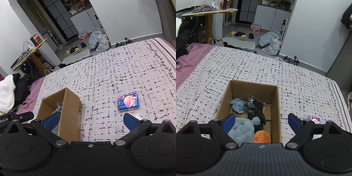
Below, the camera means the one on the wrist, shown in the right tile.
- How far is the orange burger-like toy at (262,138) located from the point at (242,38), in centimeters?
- 196.7 centimeters.
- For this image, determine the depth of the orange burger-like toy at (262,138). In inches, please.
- 10.0 inches.
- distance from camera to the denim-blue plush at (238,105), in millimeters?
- 330 millimeters.
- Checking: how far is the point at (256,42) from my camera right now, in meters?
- 1.835 meters.
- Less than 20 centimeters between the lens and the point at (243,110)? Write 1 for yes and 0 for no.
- 0
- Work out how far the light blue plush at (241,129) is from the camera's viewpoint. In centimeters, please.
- 22.3 centimeters.
